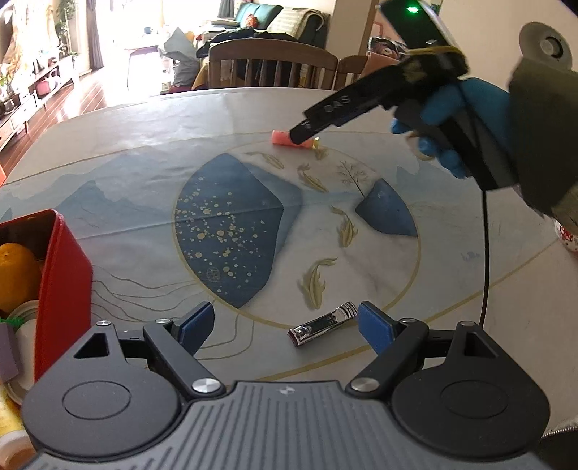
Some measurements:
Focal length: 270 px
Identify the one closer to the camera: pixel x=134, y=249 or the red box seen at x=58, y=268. Looks like the red box seen at x=58, y=268.
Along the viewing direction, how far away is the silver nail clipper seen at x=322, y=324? Roughly 17.6 cm.
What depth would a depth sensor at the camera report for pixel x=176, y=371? Pixel x=176, y=371 sits about 6.4 cm away.
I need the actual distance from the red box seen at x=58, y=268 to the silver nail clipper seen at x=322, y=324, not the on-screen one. I get 17.8 cm.
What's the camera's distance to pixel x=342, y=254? Close to 22.5 cm.
